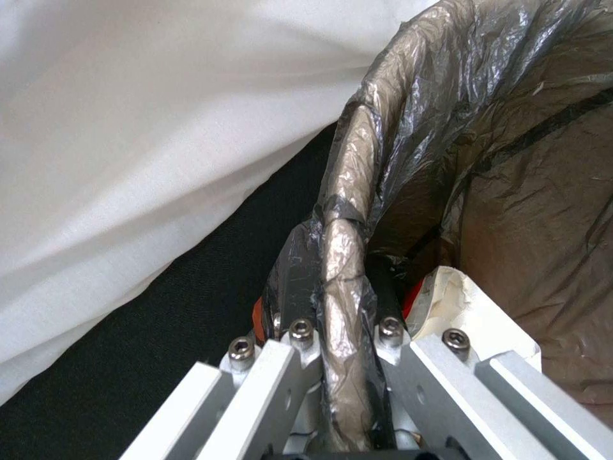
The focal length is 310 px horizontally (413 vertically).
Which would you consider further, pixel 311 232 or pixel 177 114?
pixel 177 114

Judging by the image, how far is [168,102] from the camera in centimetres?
17.5

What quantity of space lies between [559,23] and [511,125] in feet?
0.150

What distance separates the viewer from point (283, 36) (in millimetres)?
194

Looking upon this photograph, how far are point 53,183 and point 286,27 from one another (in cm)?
14.3

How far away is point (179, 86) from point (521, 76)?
0.174 m

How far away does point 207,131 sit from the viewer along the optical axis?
0.201 metres

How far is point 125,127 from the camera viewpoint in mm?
167

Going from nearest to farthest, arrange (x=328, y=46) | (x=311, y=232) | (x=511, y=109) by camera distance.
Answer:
(x=311, y=232) → (x=511, y=109) → (x=328, y=46)

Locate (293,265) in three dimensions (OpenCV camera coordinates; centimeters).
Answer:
(-0.5, 1.0, 12.2)

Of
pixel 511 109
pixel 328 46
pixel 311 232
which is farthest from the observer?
pixel 328 46

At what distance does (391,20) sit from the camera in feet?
0.825

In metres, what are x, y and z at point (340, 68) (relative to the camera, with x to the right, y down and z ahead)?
(0.026, -0.094, 0.243)

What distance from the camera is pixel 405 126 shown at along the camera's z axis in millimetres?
132

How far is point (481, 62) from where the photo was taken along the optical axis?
0.137 metres

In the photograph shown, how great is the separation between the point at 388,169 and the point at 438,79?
0.114ft

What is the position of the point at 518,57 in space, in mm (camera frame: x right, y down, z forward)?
(94, -58, 139)

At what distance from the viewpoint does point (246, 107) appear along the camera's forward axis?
21.3cm

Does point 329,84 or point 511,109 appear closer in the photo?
point 511,109

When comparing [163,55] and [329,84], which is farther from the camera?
[329,84]

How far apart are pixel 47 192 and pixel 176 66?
81 millimetres

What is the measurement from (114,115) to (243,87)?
2.93 inches

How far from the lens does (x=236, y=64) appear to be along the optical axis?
185 mm
